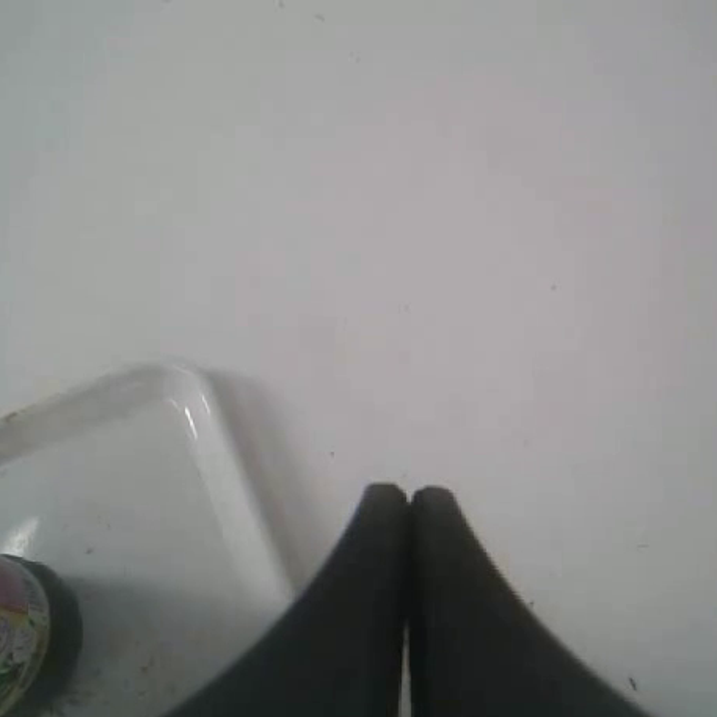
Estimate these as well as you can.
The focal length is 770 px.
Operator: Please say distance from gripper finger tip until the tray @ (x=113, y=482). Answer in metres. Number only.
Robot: 0.259
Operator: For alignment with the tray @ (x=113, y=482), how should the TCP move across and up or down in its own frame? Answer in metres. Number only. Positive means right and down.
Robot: [-0.127, 0.104]
